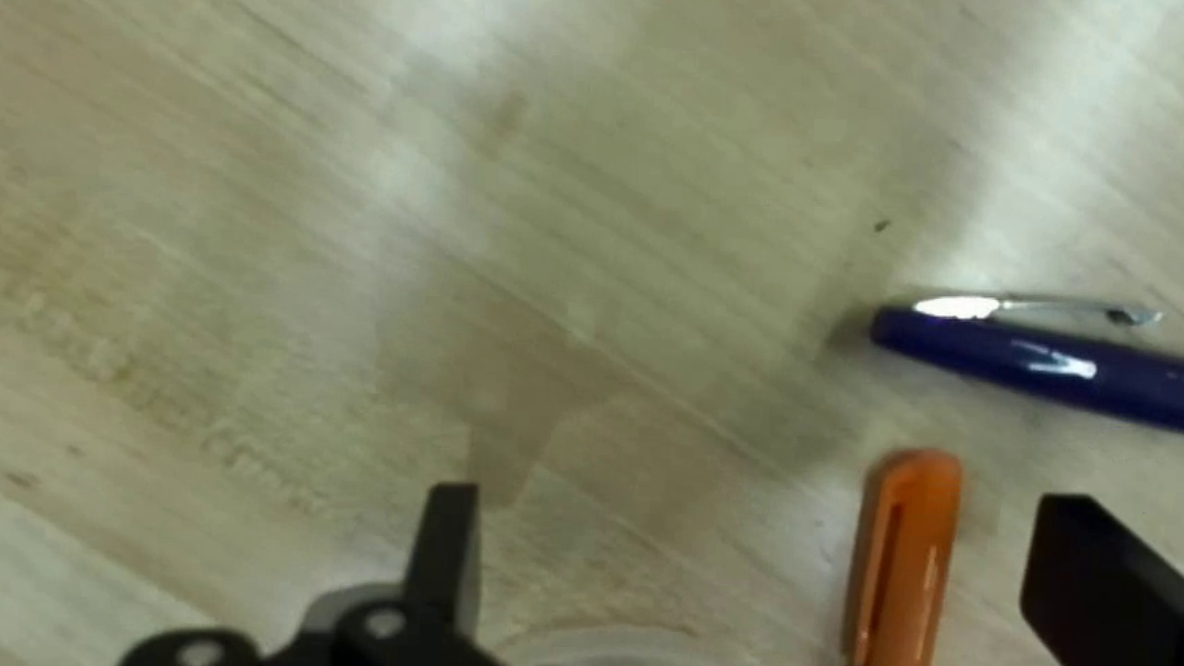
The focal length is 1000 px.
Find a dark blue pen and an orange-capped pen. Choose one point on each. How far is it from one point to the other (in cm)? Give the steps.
Dark blue pen: pixel (1177, 395), depth ≈ 15.6 cm
Orange-capped pen: pixel (907, 581), depth ≈ 17.0 cm
Offset in the image plane ≈ 4.8 cm
Depth offset = 17.0 - 15.6 = 1.4 cm
Distance = sqrt(offset in the image plane^2 + depth offset^2) = sqrt(4.8^2 + 1.4^2) = 5.0 cm
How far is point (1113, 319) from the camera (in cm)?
16.3
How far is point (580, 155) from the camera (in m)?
0.157
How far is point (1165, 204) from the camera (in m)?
0.159
